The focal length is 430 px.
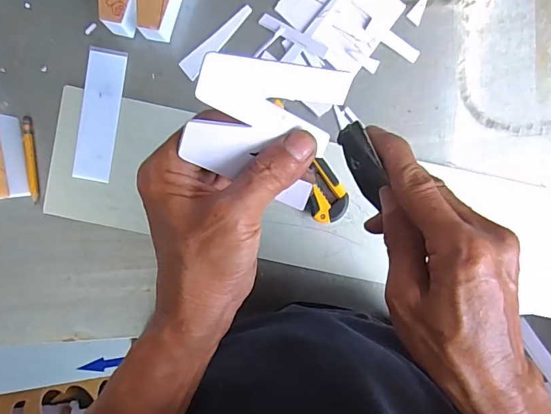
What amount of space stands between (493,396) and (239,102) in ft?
0.662

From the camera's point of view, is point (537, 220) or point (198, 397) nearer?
point (198, 397)

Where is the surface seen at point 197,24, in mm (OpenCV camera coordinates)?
(-82, -191, 450)

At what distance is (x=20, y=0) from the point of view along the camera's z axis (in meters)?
0.446

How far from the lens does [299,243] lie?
46.9cm

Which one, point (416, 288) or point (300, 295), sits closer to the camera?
point (416, 288)

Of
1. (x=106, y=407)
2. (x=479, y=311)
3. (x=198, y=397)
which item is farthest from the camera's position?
(x=198, y=397)

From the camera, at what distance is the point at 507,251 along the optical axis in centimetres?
22.0

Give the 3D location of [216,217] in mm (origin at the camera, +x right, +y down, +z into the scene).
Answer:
(-29, 5, 212)

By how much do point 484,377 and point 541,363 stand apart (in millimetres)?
1164

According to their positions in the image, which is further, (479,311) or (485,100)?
(485,100)

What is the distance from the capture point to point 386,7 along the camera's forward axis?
0.451 meters

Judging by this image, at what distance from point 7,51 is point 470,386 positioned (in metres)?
0.513

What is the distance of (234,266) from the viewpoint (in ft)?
0.732

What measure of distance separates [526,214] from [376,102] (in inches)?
8.28

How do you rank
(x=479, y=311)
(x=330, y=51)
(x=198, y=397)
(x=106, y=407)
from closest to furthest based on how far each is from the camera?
(x=479, y=311)
(x=106, y=407)
(x=198, y=397)
(x=330, y=51)

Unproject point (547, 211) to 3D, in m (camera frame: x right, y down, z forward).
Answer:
(0.303, 0.005, 0.480)

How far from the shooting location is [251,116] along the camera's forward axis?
233 mm

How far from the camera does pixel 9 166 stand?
1.407 ft

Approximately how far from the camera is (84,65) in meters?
0.448

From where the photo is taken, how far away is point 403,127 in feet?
1.518

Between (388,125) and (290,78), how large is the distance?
10.23 inches

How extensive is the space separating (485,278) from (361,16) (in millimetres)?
334
